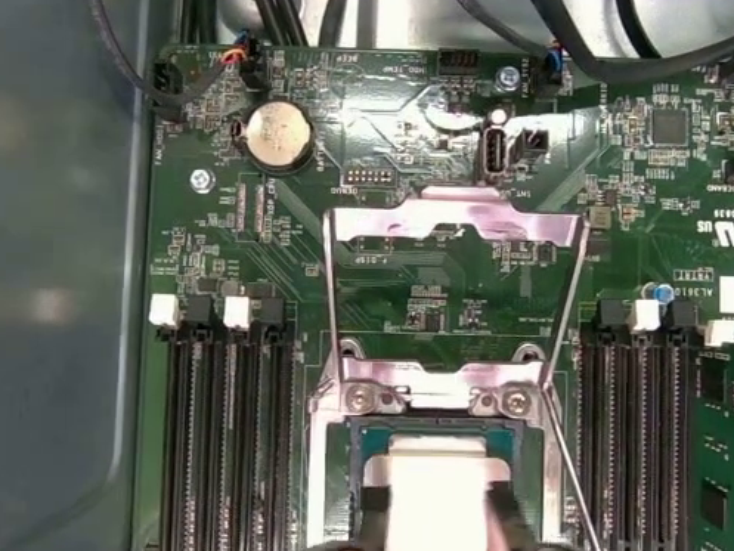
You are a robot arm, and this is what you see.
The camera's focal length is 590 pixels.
Between the spot at (x=24, y=62) and the spot at (x=470, y=101), the one closer to the camera is the spot at (x=24, y=62).
The depth at the coin battery at (x=278, y=136) is 178 mm.
Taking depth into account, the coin battery at (x=278, y=136) and the spot at (x=92, y=389) are 88 mm apart.
The camera's distance to the spot at (x=114, y=479) is greater than its distance to the spot at (x=74, y=115) by 24 mm.
The 3D distance between the spot at (x=24, y=62) and the spot at (x=74, y=115) comes to 21 mm.
From where the picture was taken, the spot at (x=47, y=445) is about 142 mm away.
The distance between the lens and the spot at (x=92, y=389) is 161 mm.
